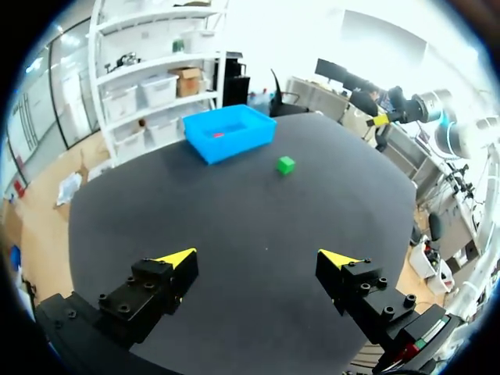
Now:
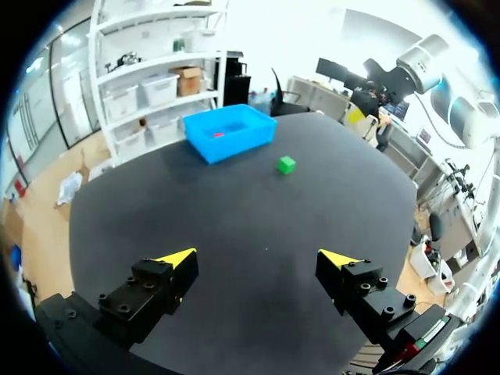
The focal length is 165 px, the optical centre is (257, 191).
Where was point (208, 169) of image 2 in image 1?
[208, 170]
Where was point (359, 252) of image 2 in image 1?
[359, 252]
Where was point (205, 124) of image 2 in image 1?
[204, 125]
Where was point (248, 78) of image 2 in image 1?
[247, 79]
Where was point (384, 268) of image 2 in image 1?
[384, 268]
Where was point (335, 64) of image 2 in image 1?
[334, 65]
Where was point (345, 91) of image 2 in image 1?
[344, 92]
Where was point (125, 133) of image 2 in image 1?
[124, 134]
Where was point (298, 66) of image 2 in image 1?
[297, 67]
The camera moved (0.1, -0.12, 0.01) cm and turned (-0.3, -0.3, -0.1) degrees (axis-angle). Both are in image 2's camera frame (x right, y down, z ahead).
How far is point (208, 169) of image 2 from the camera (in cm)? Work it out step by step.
Same point in image 1: (208, 170)
Lens distortion: small
Without the rotation = (208, 170) rotated by (0.3, 0.3, 0.1) degrees = (209, 169)
Disparity in x = 209 − 208 = 1 px, too small to triangulate
Depth ≈ 37.9 cm
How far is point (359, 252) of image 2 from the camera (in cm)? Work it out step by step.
Same point in image 1: (359, 252)
Lens distortion: too large to triangulate
Depth ≈ 28.0 cm
